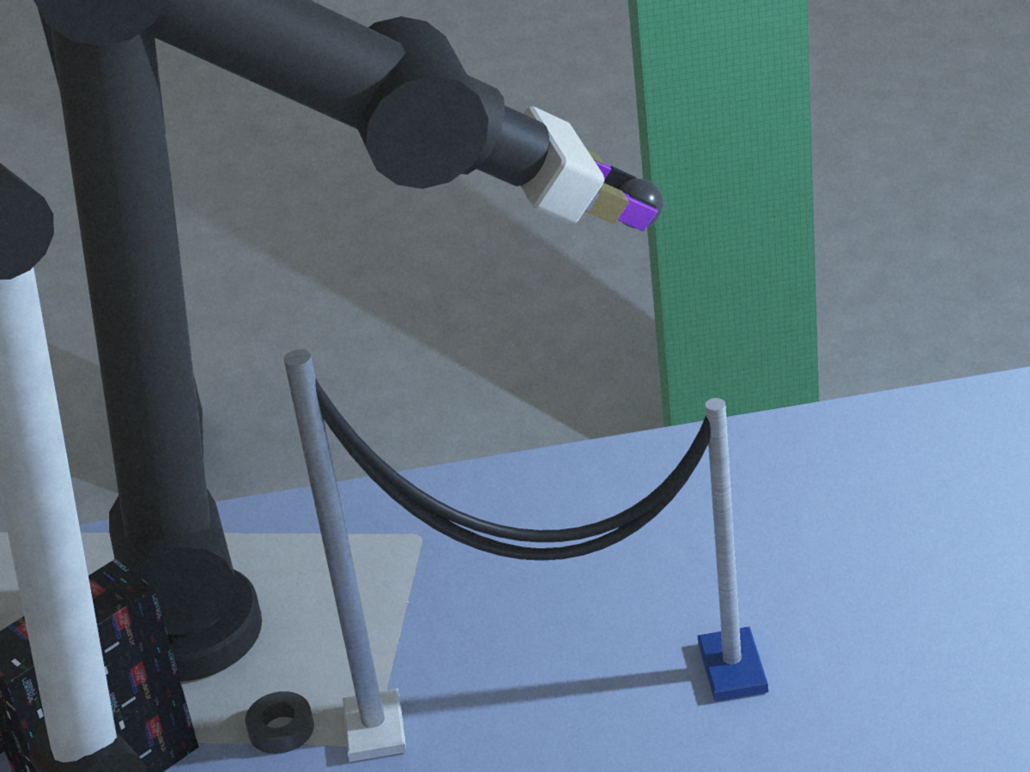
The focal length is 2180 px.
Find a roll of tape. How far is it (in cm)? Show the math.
Pixel: (282, 734)
Edge pixels: (247, 730), (312, 714)
Span in pixels = √((312 − 247)² + (730 − 714)²) = 67 px
Physical span ≈ 6.2 cm
Distance from the camera = focal length × physical span ÷ span in pixels = 2180 × 6.2 ÷ 67 = 201.7 cm
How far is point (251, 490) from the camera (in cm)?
364.2
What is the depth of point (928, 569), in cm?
213.1
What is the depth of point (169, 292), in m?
1.903
